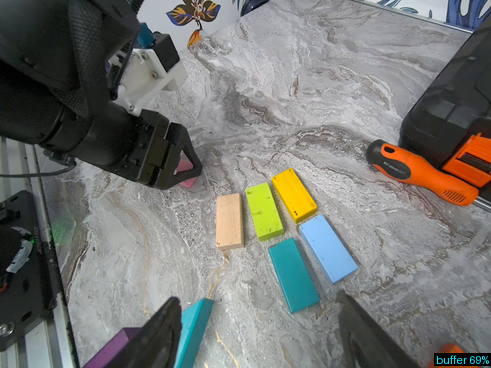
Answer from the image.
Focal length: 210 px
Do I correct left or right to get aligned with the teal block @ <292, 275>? Right
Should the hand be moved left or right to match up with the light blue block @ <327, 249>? Right
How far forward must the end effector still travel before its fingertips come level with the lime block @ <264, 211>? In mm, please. 143 mm
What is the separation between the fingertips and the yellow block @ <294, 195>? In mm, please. 165 mm
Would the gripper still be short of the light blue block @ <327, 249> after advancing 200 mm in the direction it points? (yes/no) No
